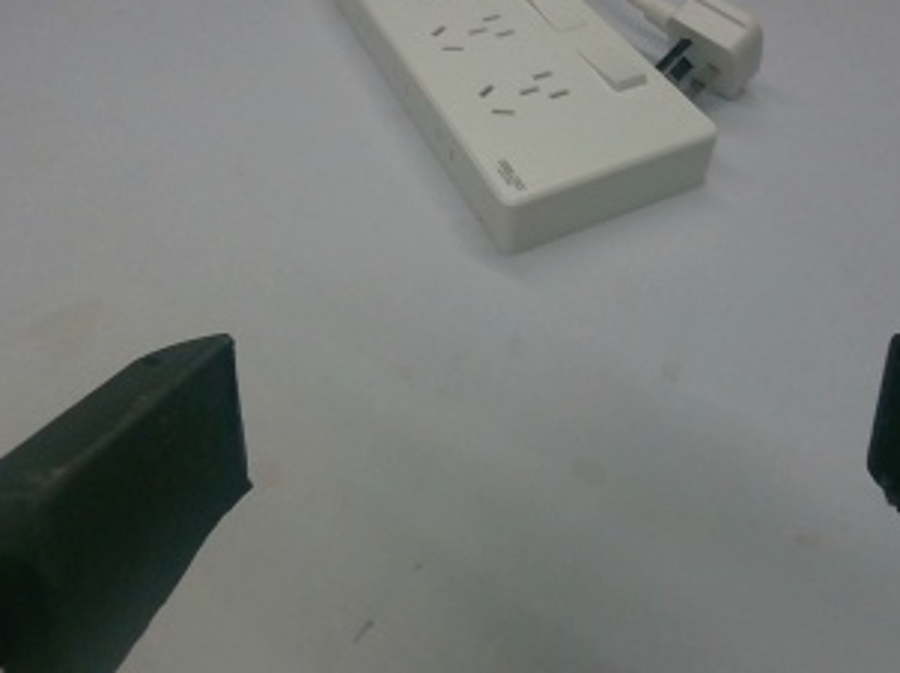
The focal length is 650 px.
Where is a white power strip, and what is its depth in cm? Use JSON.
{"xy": [567, 138], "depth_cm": 22.3}
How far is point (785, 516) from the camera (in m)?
0.172
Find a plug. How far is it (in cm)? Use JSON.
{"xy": [710, 61], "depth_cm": 25.9}
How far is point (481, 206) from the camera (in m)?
0.226
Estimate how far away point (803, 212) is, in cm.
23.9
